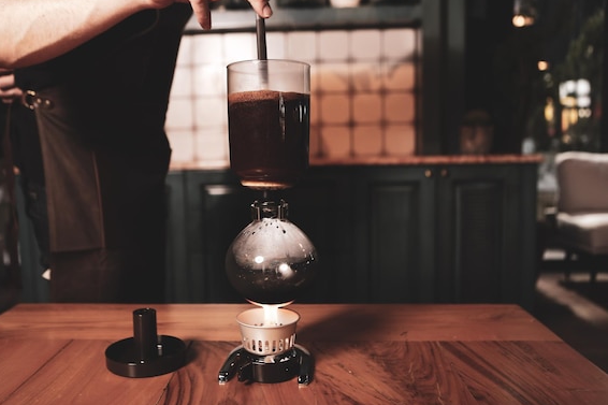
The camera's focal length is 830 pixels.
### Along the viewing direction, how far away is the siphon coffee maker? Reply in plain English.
Maybe 93.7 cm.

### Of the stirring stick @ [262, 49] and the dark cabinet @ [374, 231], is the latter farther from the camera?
yes

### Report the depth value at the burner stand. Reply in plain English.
91.4 cm or so.

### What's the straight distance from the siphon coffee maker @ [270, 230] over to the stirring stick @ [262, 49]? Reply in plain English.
Just about 20.4 cm.

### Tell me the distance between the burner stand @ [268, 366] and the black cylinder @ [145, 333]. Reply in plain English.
It comes to 15.3 cm.

